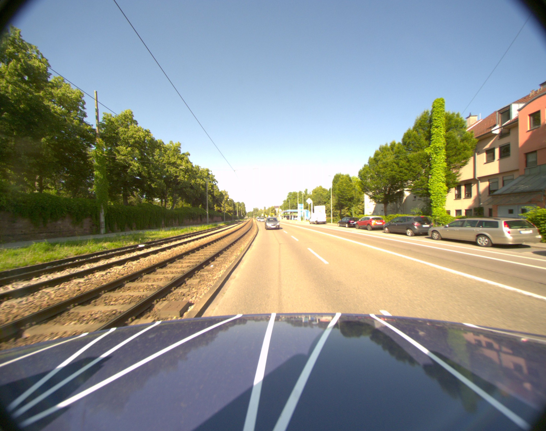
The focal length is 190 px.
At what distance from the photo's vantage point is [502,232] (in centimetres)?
903

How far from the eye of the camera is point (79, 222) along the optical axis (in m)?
15.1

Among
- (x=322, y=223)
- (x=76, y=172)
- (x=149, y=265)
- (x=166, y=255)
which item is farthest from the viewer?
(x=322, y=223)

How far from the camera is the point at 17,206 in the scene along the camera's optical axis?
11.4 meters

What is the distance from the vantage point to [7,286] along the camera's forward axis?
194 inches

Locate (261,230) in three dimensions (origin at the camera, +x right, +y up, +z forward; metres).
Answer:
(-1.69, -1.62, 24.97)

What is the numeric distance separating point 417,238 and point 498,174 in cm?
1041

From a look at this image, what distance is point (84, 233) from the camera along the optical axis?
51.5 feet

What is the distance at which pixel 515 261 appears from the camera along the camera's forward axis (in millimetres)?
7389

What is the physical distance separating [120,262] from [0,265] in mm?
3029

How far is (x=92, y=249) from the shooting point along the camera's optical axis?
29.4 ft

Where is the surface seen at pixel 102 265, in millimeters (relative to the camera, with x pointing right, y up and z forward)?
(-6524, -1837, 7300)

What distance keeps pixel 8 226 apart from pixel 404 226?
87.1 ft

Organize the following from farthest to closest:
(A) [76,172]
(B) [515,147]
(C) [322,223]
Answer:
(C) [322,223]
(A) [76,172]
(B) [515,147]

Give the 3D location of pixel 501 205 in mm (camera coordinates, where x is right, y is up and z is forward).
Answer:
(15837, 858, 13367)

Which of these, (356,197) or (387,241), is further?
(356,197)

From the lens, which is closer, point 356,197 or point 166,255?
point 166,255

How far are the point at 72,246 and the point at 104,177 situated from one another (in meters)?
10.2

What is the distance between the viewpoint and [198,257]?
8646mm

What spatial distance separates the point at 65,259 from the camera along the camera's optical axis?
7402mm

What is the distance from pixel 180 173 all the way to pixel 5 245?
86.8 feet

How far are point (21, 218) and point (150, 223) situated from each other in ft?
38.8

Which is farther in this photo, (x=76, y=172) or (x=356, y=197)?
(x=356, y=197)
